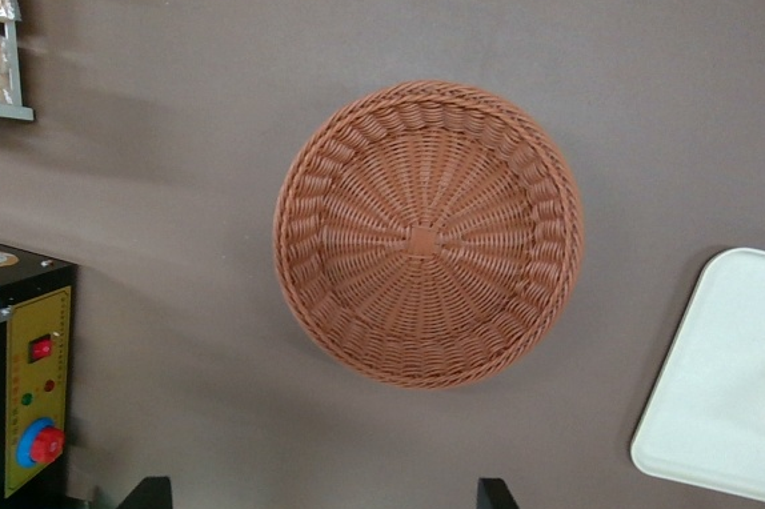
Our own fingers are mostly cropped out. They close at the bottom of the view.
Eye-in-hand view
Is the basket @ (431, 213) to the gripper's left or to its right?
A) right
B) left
A
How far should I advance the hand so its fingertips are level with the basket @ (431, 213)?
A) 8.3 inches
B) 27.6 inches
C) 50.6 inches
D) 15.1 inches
D
